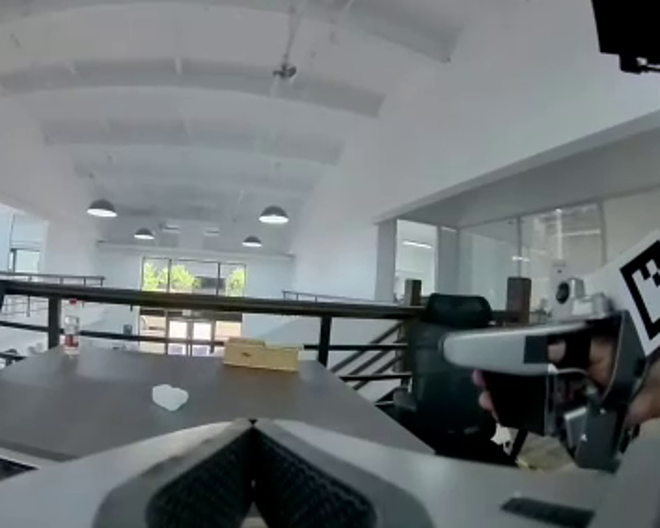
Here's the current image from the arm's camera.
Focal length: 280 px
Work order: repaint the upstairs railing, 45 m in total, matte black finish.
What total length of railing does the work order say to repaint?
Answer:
45 m
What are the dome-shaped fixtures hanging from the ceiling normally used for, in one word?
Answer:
Lighting
When you look at this photo, can you tell me which of the two, the tan box at column 260, row 351 or the spot at column 360, row 213, is positioned farther away from the camera that took it?
Answer:
spot at column 360, row 213
Tell me how far into the scene the black railing at column 211, row 303 sits, measured from the camera. (in m) A rough figure will do.
Answer:
1.2
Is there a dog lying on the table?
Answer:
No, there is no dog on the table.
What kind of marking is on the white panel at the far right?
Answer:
Black-and-white square marker pattern
